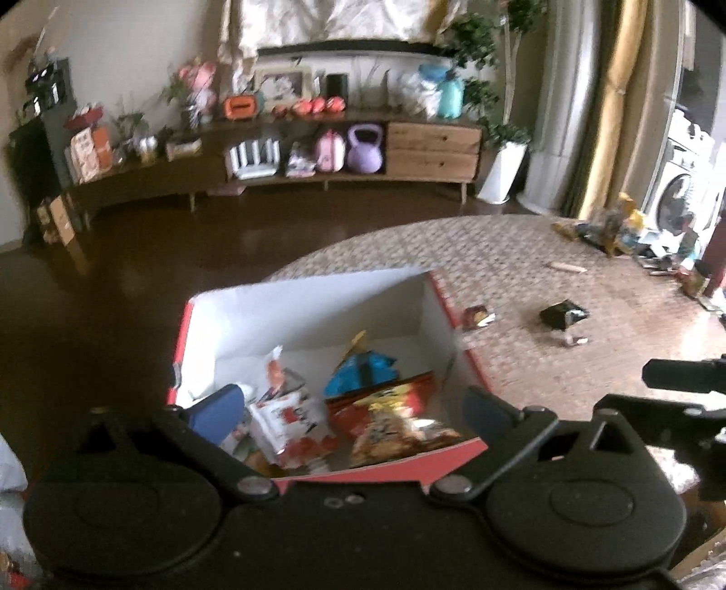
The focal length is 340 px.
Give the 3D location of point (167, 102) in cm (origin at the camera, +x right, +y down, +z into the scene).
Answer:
(-108.4, -119.3, 145.3)

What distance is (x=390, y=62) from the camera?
1.55 m

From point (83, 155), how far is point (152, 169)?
574mm

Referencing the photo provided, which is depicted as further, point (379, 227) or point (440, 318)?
point (379, 227)

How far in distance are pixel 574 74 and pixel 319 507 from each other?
2.05 m

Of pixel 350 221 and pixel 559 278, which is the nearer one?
pixel 559 278

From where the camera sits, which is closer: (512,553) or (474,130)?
(512,553)

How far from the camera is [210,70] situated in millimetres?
1413

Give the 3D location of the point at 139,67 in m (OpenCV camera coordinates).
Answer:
(-1.319, -1.477, 1.340)

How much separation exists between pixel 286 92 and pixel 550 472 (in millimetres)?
2052

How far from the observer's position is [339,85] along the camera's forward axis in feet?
5.08

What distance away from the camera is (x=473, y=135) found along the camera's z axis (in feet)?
5.03

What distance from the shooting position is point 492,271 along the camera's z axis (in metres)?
0.57

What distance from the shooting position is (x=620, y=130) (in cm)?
122.9

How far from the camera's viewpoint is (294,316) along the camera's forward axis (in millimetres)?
398

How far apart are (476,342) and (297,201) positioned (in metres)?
1.59

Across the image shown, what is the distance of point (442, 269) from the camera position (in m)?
0.57

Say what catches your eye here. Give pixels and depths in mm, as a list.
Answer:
- red box [450, 316]: 335 mm
